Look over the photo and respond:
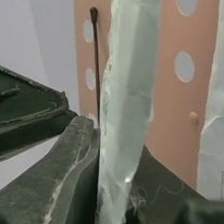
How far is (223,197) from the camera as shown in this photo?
275 mm

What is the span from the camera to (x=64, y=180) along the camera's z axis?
93 millimetres

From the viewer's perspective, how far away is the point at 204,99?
29.1cm

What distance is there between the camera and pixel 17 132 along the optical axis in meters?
0.373

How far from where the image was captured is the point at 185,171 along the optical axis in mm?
327

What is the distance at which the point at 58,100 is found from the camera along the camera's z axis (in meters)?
0.325

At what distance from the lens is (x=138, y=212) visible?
78 mm

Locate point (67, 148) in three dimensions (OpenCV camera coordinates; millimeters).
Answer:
(-10, 8, 113)

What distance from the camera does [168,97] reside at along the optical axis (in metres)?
0.323

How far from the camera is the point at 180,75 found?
30.9cm
